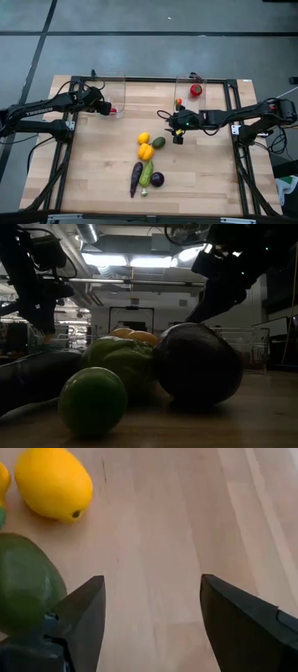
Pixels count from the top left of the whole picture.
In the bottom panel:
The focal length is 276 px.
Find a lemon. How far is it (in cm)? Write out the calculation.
Pixel: (53, 480)
Opposite edges: (23, 452), (83, 512)
Apparent size = √((83 − 23)² + (512 − 452)²) = 85 px
True size ≈ 6.2 cm
Distance from the camera = focal length × true size ÷ apparent size = 276 × 6.2 ÷ 85 = 20.1 cm
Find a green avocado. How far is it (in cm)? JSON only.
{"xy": [11, 581], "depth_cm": 15.2}
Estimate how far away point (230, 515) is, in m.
0.258
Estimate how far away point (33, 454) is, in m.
0.197
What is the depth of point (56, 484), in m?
0.192
